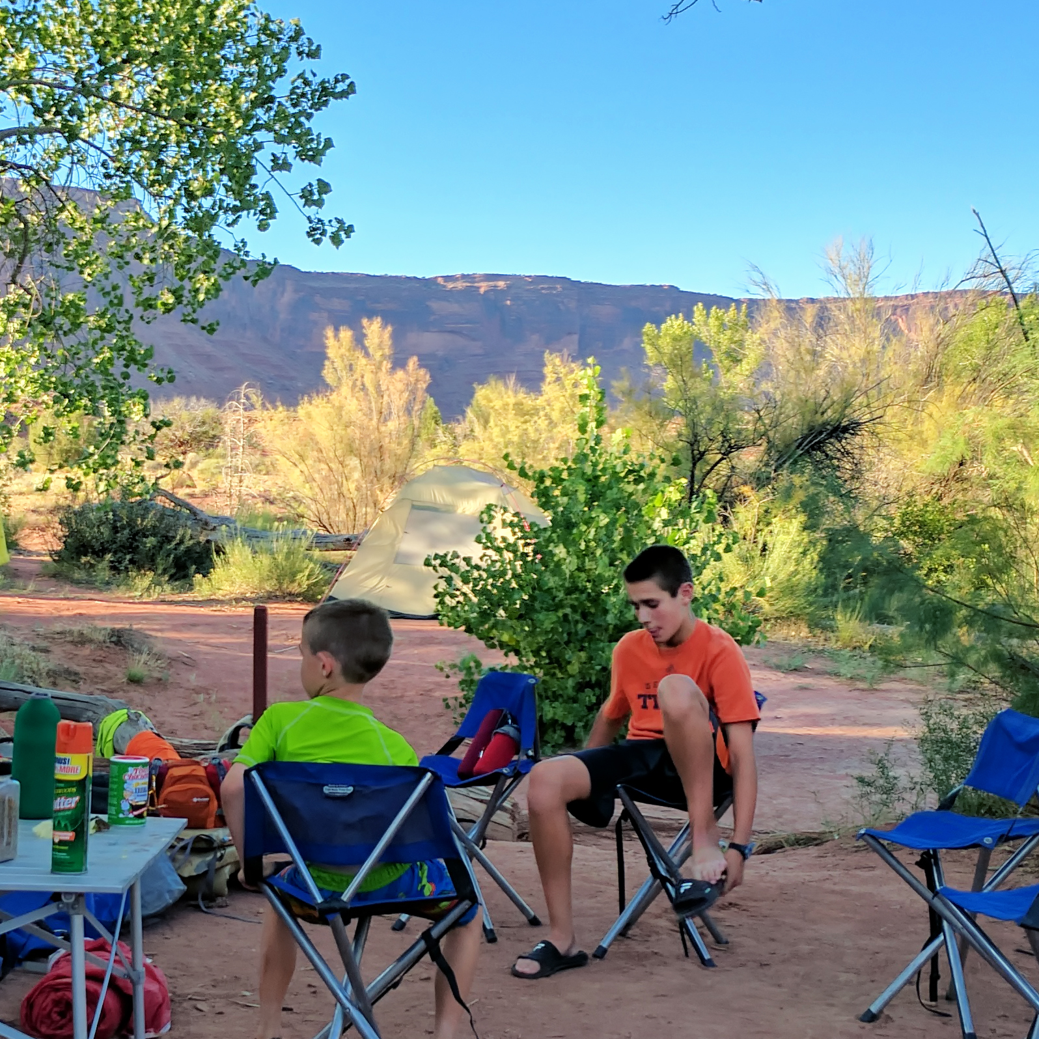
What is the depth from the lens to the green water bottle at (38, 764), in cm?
269.9
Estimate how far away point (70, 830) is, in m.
2.49
